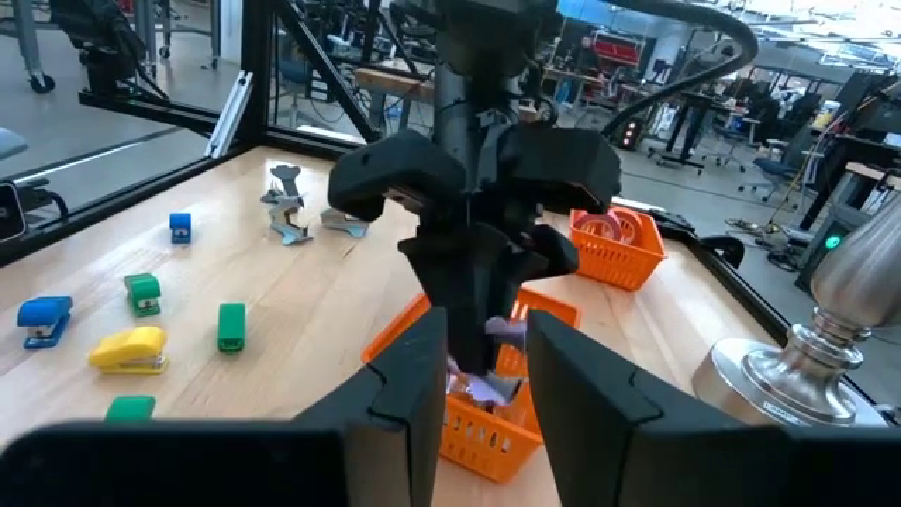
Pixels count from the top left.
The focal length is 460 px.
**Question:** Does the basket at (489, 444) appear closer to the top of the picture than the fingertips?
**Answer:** no

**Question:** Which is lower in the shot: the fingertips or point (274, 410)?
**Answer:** point (274, 410)

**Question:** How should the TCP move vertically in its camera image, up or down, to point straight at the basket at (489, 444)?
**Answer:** down

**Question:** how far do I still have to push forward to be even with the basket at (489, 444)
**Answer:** about 0.100 m

